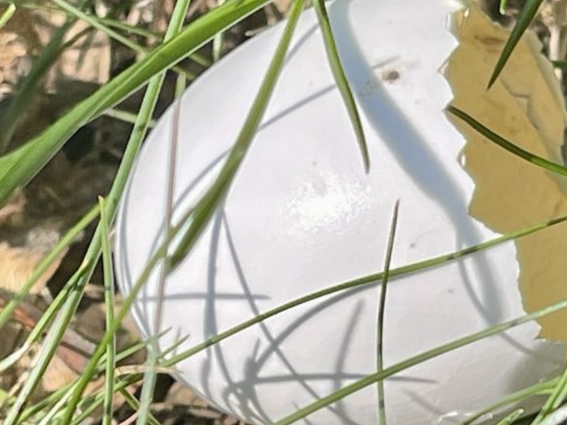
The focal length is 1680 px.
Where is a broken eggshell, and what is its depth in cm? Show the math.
Position in the image: (352, 215)
Edge pixels: (160, 339), (564, 107)
Size in pixels = √((564 - 160)² + (339 - 107)²) = 466 px
Real size ≈ 4.1 cm
Depth = focal length · real size / size in pixels = 1680 · 4.1 / 466 = 14.8 cm
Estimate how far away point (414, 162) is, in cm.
14.3
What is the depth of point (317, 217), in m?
0.144
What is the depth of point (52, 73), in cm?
19.0
